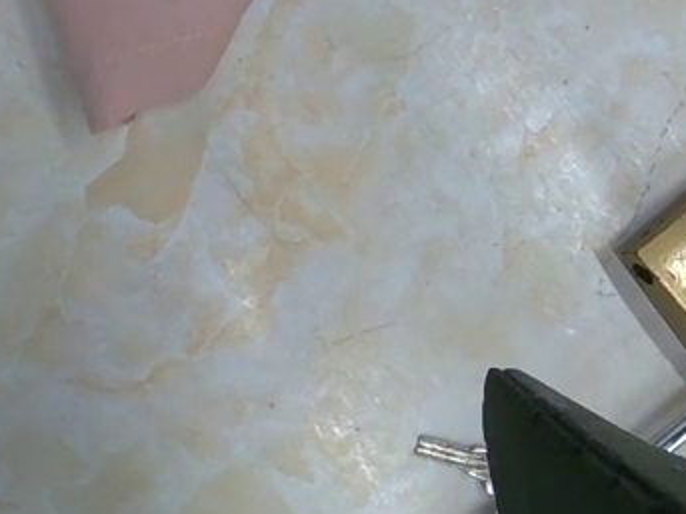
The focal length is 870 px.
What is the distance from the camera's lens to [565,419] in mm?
121

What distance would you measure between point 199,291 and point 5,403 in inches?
2.76

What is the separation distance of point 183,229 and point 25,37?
0.076 meters

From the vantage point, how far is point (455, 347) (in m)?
0.284

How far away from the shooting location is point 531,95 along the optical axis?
0.286 meters

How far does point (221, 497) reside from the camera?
0.271 m

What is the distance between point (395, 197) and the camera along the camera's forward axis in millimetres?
279

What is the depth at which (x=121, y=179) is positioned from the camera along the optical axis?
263 millimetres

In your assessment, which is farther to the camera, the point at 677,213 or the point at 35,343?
the point at 677,213

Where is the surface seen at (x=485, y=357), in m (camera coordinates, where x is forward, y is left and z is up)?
(0.286, -0.045, -0.032)

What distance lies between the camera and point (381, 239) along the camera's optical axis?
10.96 inches

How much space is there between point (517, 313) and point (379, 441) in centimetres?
6.1

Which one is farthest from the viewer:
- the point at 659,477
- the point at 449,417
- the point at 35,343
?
the point at 449,417

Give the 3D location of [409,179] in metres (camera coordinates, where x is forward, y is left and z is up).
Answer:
(0.280, -0.020, 0.024)

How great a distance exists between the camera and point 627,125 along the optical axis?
0.960 ft

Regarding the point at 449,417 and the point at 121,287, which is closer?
the point at 121,287

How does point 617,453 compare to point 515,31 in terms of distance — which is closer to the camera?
point 617,453

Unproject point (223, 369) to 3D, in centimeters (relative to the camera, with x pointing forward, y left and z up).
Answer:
(27.0, 3.8, -3.5)

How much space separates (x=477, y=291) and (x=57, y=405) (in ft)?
0.453

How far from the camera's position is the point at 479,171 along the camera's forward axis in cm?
28.4

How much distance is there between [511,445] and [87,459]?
16.6 centimetres

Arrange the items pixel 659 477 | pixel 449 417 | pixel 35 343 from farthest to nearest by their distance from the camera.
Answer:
pixel 449 417 > pixel 35 343 > pixel 659 477

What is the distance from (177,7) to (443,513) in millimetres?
178
